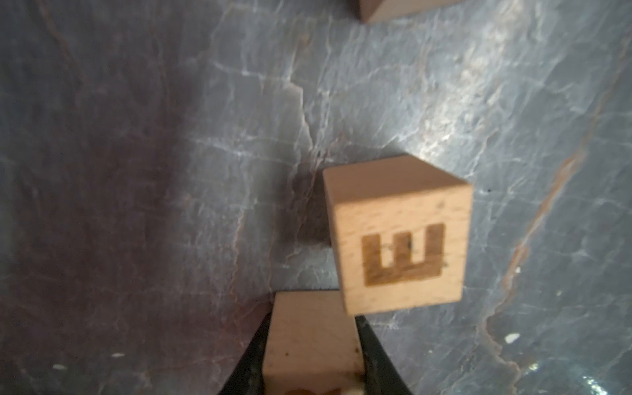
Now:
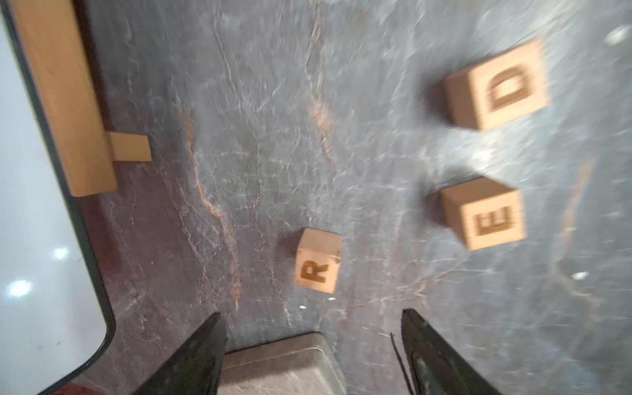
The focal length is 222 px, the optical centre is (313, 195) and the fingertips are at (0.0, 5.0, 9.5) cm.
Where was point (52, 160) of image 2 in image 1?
out of view
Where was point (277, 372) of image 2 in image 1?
out of view
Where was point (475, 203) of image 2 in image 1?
[370, 205]
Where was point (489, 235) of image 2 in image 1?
[390, 288]
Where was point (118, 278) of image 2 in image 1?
out of view
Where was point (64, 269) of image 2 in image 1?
out of view
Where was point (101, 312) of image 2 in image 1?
out of view
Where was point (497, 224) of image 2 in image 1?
[411, 265]
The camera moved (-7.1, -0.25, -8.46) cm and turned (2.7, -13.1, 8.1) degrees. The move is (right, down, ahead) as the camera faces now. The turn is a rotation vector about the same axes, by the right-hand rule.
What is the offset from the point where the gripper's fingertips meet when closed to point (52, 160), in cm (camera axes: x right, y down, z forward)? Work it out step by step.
Same point in image 1: out of view, so can't triangulate
Depth ≈ 12.9 cm
Right of the camera ≈ -15.3 cm
Down from the camera ≈ -1.9 cm
Offset = (right, down, depth) − fingertips = (-15.3, -1.9, 12.9) − (0.0, 5.0, 9.5) = (-15.3, -6.9, 3.4) cm
If I closed now, would that point be between the fingertips? no
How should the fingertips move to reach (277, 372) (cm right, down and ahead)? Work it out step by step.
Same point in image 1: out of view, so can't triangulate
Depth ≈ 19.2 cm
Right of the camera ≈ -3.1 cm
Down from the camera ≈ 14.3 cm
Offset = (right, down, depth) − fingertips = (-3.1, 14.3, 19.2) − (0.0, 5.0, 9.5) = (-3.1, 9.3, 9.7) cm
If I closed now, would that point be between the fingertips? no
